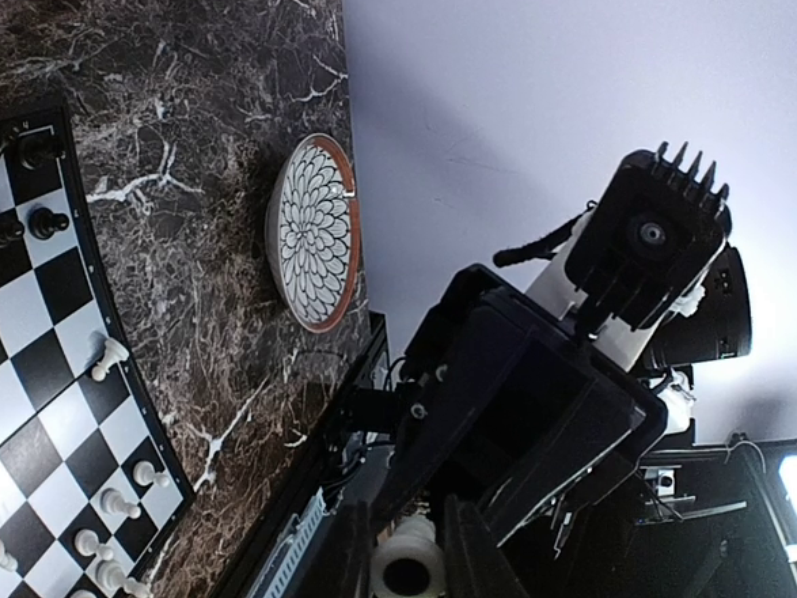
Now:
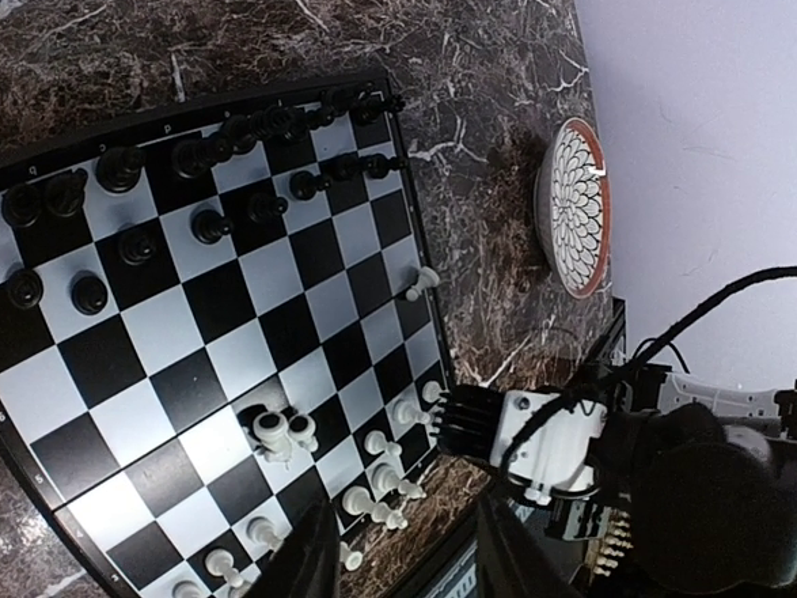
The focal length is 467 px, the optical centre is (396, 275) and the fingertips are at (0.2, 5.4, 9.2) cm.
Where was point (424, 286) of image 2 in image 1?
[112, 361]
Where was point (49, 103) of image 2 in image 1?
out of view
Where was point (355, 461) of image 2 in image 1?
[69, 565]
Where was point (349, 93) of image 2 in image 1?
out of view
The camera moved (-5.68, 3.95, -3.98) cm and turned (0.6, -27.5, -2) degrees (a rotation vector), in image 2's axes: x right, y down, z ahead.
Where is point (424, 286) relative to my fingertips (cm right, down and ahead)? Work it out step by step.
In image 1: (112, 361)
Lens distortion: too large to triangulate
Depth ≈ 30.8 cm
Right of the camera = (x − centre x) × depth / focal length = (424 − 396) × 30.8 / 467 = 1.8 cm
Down from the camera = (y − centre y) × depth / focal length = (286 − 275) × 30.8 / 467 = 0.7 cm
Offset = (right, down, depth) − fingertips = (1.8, 0.7, 30.8) − (0.2, 5.4, 9.2) = (1.6, -4.7, 21.6) cm
If I closed now, would that point be between the fingertips? no
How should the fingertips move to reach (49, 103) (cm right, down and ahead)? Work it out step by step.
In image 1: out of view, so can't triangulate
Depth ≈ 15.4 cm
Right of the camera ≈ -15.1 cm
Down from the camera ≈ -7.4 cm
Offset = (right, down, depth) − fingertips = (-15.1, -7.4, 15.4) − (0.2, 5.4, 9.2) = (-15.3, -12.8, 6.2) cm
If I closed now, would that point be between the fingertips? no
